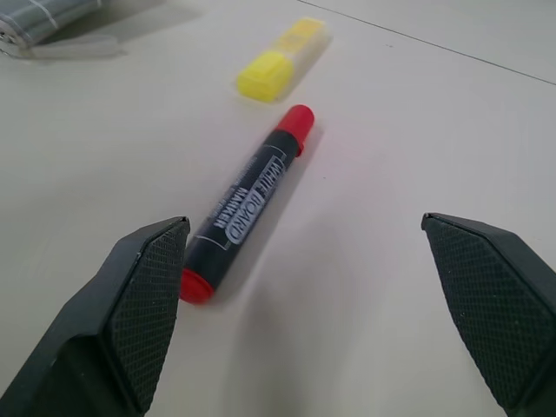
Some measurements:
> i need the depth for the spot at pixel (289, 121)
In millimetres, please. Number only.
185
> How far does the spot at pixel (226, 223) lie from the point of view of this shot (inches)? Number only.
5.5
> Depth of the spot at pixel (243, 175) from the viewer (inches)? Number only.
6.2
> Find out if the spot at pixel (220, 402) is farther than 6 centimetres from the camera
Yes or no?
Yes.
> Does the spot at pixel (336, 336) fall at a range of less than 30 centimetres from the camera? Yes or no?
Yes.
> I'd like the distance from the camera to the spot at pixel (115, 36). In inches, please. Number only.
9.4
